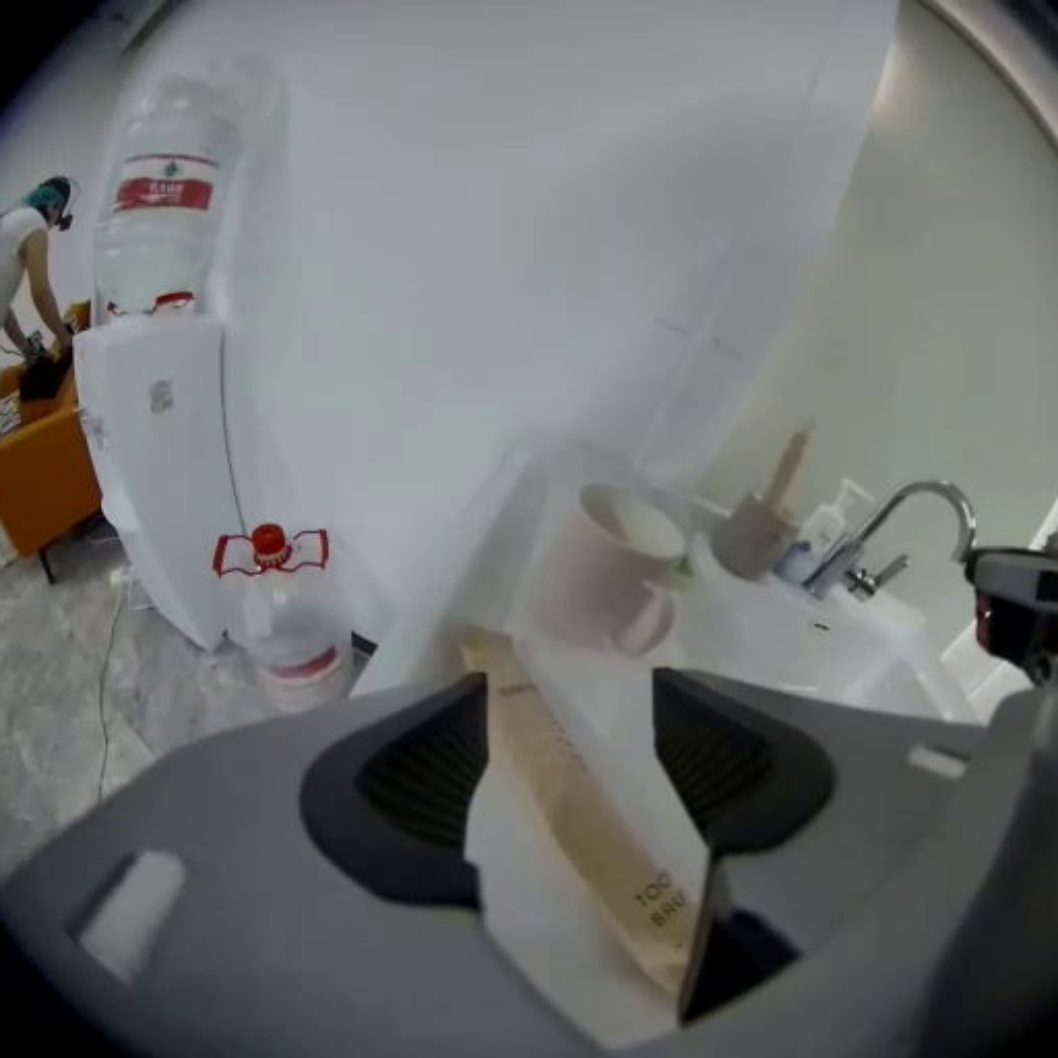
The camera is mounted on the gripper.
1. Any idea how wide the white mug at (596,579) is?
About 0.075 meters, judging by the image.
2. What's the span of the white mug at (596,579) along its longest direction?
close to 0.110 meters
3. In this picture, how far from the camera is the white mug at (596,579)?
0.184 meters.
